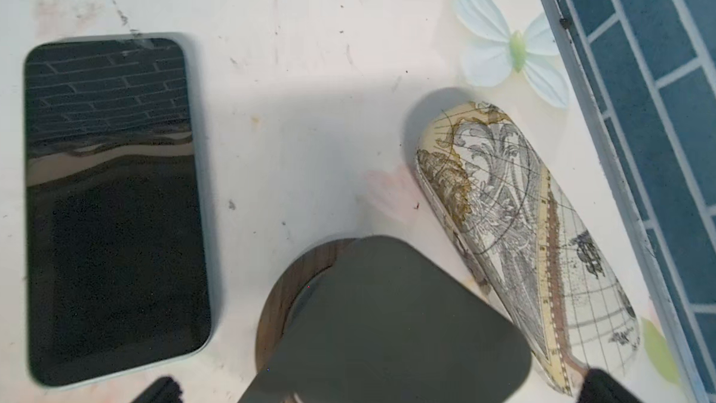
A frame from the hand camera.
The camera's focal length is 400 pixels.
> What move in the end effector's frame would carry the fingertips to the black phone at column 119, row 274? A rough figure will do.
Go 11 cm left, 4 cm down and 8 cm forward.
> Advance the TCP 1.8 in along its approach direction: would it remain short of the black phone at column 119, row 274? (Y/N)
Y
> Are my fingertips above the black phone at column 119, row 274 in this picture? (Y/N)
N.
